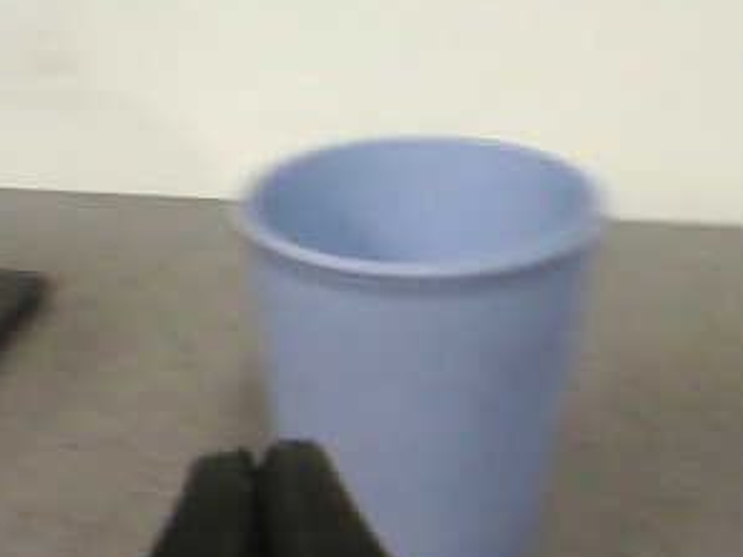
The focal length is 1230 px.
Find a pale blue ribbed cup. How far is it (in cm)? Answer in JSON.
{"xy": [450, 224], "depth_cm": 32.0}
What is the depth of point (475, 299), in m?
0.25
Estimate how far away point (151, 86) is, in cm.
57.1
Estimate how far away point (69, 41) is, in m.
0.57
